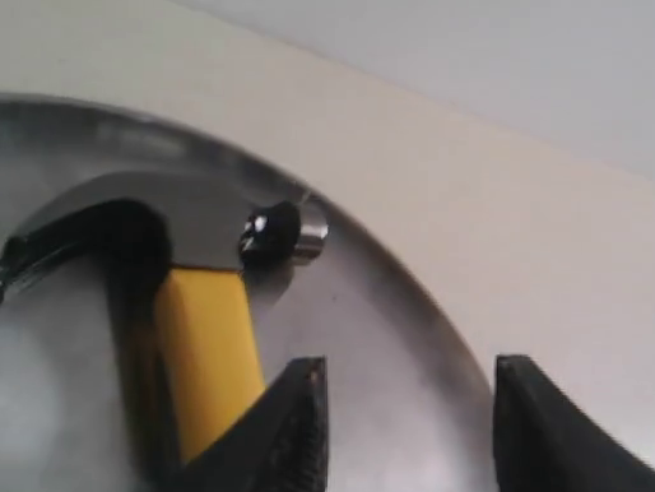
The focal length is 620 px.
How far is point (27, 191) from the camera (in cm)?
19.1
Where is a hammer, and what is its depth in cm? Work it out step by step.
Location: (176, 240)
Edge pixels: (80, 185), (254, 339)
Apparent span = √((254 − 80)² + (339 − 185)²) = 232 px
Real span ≈ 6.9 cm
Distance = focal length × real span / apparent span = 620 × 6.9 / 232 = 18.4 cm
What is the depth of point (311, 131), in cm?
31.9
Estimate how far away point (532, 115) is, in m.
0.500
